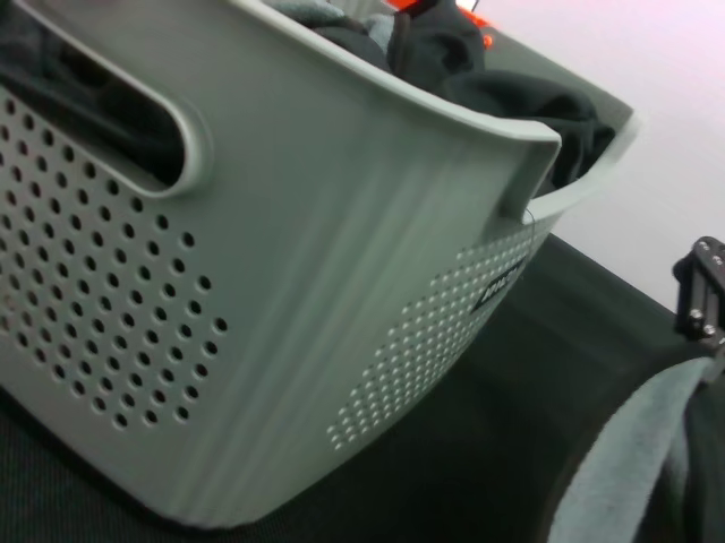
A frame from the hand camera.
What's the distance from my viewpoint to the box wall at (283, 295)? 202 millimeters
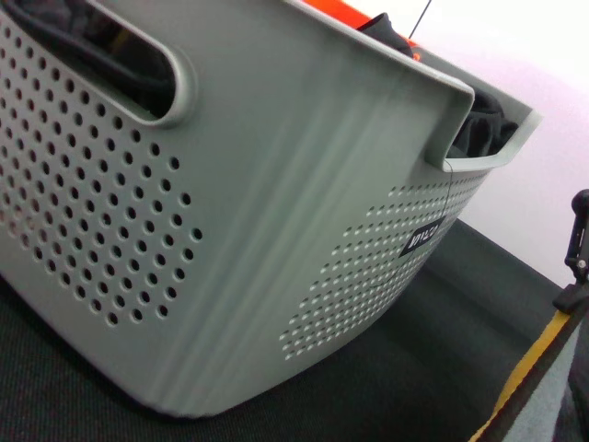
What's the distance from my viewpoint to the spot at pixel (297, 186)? 200 millimeters
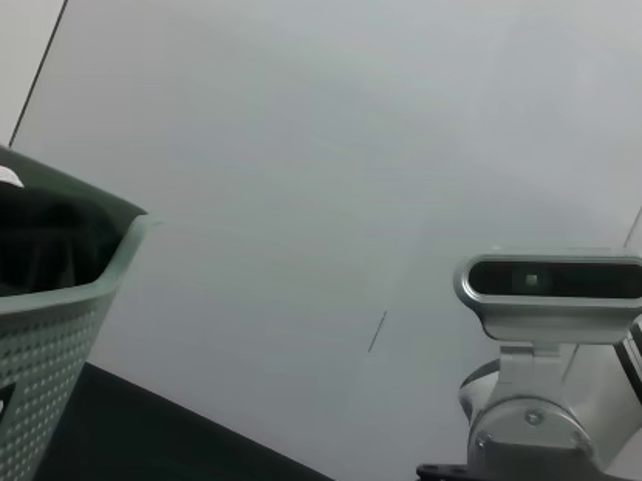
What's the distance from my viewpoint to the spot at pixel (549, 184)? 859 millimeters
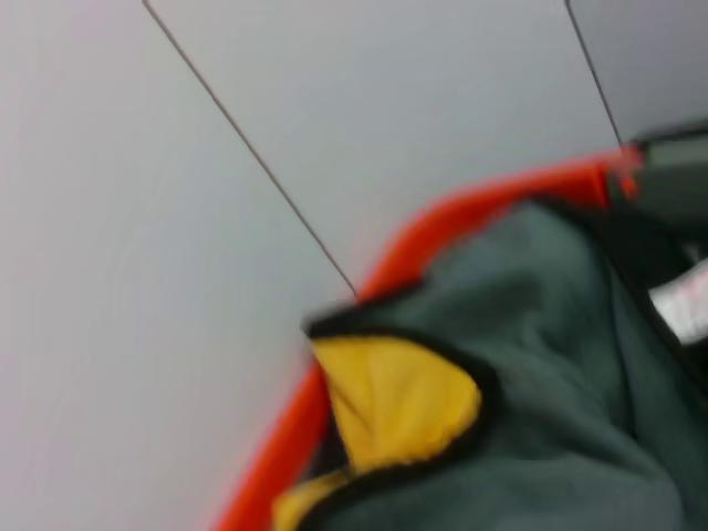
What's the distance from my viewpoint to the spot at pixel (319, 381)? 336 millimeters
